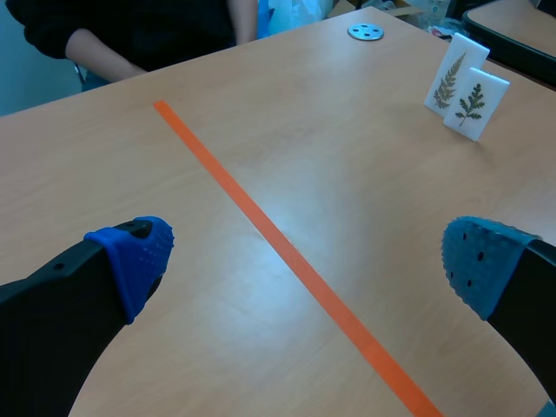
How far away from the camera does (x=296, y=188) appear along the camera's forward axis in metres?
0.437

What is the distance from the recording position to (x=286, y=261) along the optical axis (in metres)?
0.370

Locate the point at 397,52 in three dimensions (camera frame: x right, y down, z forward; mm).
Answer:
(233, -326, 677)

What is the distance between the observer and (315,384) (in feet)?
0.963

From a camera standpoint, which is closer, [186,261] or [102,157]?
[186,261]

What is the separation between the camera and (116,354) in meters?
0.304

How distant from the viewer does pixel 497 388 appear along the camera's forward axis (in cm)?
29.5

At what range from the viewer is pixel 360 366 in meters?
0.304

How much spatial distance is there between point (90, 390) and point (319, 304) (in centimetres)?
21.4

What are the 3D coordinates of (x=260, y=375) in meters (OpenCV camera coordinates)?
(-0.018, 0.140, 0.297)

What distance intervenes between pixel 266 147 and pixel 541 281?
42.8 cm

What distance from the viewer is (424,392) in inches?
11.48

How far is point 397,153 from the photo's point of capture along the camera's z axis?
1.591 feet

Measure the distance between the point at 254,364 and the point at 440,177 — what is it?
1.108ft

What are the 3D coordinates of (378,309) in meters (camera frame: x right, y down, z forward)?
(0.096, 0.093, 0.337)

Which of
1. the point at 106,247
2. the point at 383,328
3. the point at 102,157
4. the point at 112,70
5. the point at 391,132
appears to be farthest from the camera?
the point at 112,70

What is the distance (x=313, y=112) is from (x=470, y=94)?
0.738 feet

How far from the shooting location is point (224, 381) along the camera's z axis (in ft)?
0.961

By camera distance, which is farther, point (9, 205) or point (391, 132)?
point (391, 132)

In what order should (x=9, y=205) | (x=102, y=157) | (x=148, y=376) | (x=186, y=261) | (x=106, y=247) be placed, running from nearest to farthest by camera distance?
1. (x=106, y=247)
2. (x=148, y=376)
3. (x=186, y=261)
4. (x=9, y=205)
5. (x=102, y=157)

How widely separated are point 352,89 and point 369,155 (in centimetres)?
16.7

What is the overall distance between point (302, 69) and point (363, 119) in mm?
171

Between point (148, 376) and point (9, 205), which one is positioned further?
point (9, 205)
